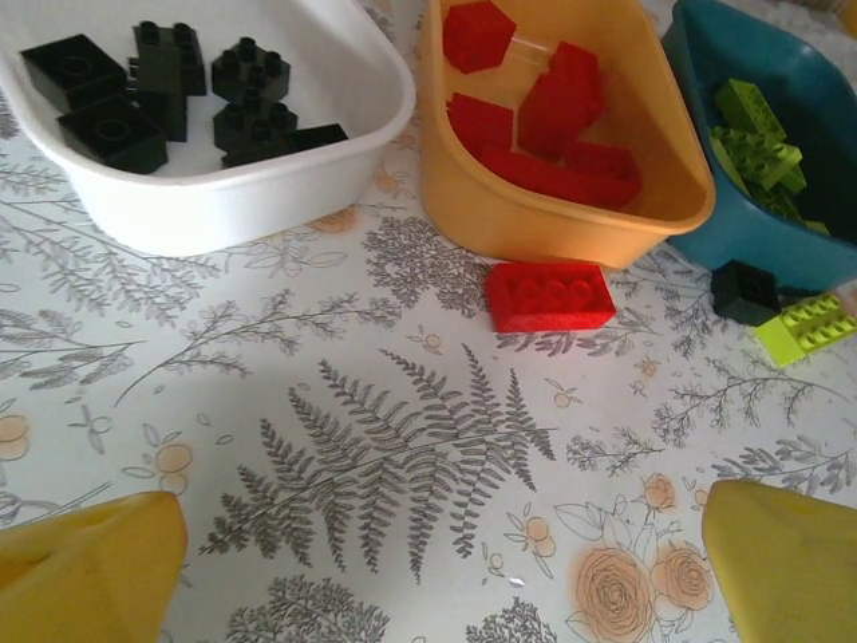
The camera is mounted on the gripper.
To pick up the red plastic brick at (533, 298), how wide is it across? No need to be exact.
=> 4 centimeters
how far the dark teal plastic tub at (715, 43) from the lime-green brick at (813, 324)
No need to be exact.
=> 26 centimeters
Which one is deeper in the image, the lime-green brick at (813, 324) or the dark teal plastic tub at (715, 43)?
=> The dark teal plastic tub
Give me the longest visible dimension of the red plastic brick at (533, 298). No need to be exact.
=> 7 centimeters
